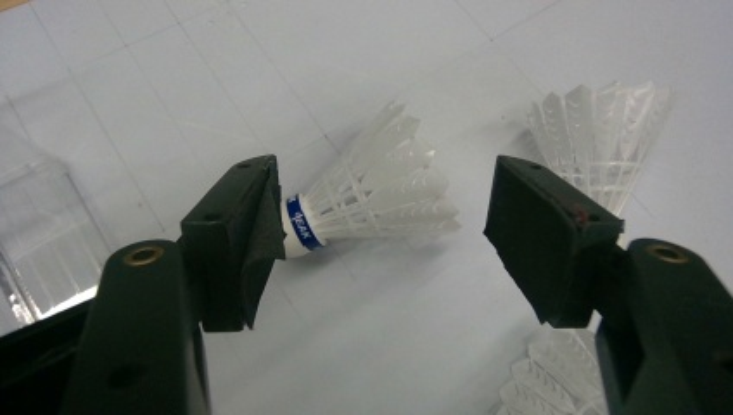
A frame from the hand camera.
What is the direct line distance between the point at (453, 249) and the point at (291, 90)? (Unit: cm) Answer: 12.1 cm
i need the depth for the point at (291, 90)
(Unit: cm) Answer: 20.5 cm
What distance is the point at (433, 298) from the camera at? (Unit: cm) Answer: 17.9 cm
Give me the range from the camera to the point at (479, 244). (Unit: cm) Answer: 19.0 cm
